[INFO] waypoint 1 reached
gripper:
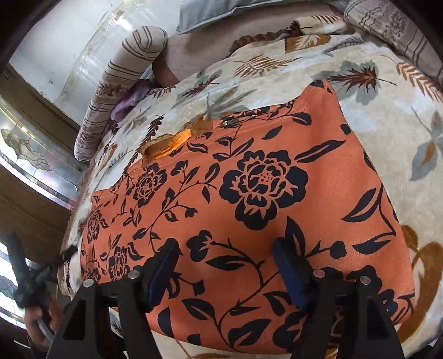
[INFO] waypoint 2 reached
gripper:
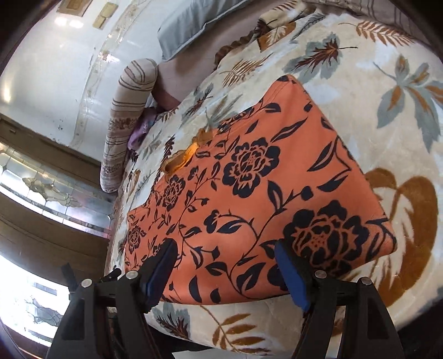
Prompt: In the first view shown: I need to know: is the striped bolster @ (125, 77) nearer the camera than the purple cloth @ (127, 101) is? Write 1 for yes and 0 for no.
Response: 1

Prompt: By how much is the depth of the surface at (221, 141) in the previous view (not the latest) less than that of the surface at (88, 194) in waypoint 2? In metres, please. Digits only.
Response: 0.786

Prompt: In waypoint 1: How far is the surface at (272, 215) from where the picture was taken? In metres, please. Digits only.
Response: 0.119

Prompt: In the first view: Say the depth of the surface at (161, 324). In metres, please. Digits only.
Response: 0.107

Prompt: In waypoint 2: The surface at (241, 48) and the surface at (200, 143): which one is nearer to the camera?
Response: surface at (200, 143)

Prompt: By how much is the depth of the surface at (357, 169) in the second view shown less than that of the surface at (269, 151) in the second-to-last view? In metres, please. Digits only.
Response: 0.061

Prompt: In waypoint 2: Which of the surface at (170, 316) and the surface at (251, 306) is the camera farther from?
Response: surface at (170, 316)

